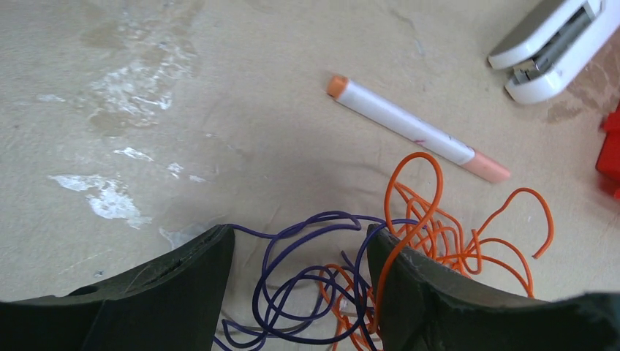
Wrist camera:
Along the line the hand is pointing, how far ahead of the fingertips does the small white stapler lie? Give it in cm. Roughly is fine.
10
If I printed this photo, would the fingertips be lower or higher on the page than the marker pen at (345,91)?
lower
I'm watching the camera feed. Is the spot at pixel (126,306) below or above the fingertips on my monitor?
below
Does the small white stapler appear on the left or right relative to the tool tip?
right
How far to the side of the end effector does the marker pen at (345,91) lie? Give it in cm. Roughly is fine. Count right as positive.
+2
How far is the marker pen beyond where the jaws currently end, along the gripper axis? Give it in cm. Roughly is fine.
6
